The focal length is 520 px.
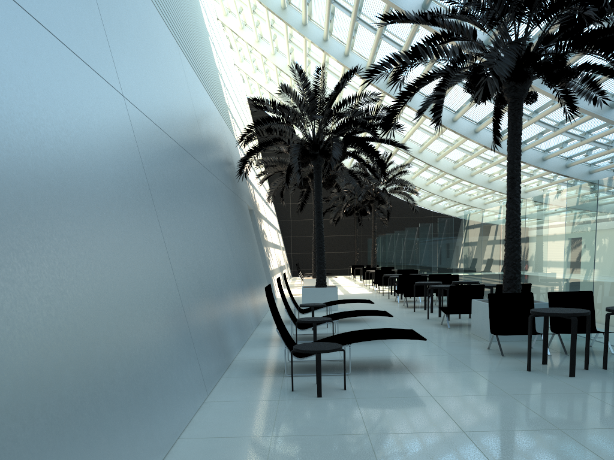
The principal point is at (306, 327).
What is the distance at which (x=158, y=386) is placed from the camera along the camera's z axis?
4.30m

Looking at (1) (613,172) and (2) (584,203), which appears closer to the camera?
(2) (584,203)

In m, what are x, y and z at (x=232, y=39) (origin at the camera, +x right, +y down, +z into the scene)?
(-3.97, -15.43, 28.04)

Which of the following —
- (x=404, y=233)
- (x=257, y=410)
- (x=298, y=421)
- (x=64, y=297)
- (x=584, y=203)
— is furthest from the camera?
(x=404, y=233)

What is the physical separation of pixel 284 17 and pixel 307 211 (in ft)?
64.3

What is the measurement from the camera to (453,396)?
5602 mm

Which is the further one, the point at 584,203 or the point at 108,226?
the point at 584,203

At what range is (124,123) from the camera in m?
5.18

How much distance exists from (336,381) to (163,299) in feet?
7.81

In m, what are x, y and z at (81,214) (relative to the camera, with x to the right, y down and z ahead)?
(-1.56, -0.78, 3.62)

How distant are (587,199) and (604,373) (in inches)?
140

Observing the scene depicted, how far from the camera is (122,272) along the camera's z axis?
4108mm

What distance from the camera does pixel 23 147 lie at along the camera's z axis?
303 centimetres

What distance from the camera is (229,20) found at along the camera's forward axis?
25.2 meters

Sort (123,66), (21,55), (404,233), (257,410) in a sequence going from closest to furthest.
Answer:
(21,55) → (257,410) → (123,66) → (404,233)

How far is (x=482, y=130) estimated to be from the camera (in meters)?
20.1

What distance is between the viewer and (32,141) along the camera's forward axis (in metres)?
3.16

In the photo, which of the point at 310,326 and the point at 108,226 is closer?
the point at 108,226

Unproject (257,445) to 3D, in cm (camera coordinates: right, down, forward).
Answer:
(-40, 97, 426)

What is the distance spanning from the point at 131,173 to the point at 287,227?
34.6 meters

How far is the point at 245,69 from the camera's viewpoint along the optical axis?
103 feet

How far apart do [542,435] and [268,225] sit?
2196 centimetres

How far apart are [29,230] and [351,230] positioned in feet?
122
